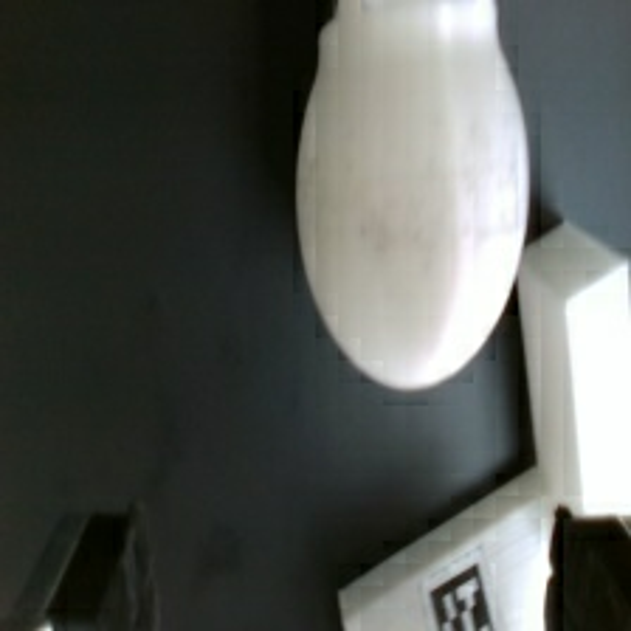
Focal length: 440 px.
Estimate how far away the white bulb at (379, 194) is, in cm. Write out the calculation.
True span ≈ 5.3 cm
Edges: (300, 194), (525, 194)
Span in pixels = 525 − 300 = 225 px
Depth = focal length × true span / span in pixels = 440 × 5.3 / 225 = 10.4 cm
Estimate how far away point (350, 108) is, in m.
0.101
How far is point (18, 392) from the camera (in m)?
0.151
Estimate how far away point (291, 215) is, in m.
0.151
